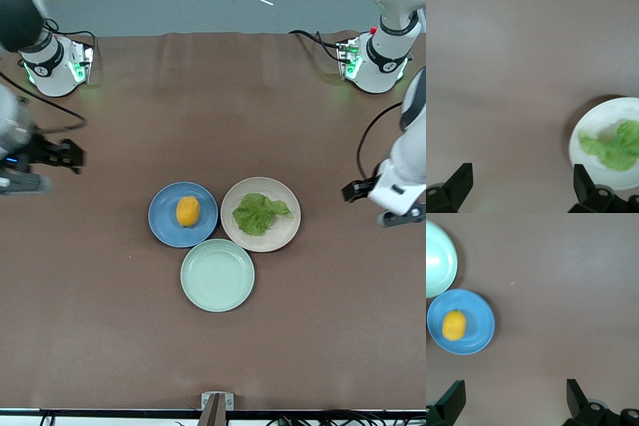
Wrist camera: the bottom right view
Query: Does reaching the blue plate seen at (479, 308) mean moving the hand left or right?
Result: left
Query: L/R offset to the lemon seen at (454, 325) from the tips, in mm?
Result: left: 184 millimetres
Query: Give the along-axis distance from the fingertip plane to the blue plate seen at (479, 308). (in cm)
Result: approx. 35 centimetres
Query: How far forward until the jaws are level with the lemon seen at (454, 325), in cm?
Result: approx. 31 centimetres
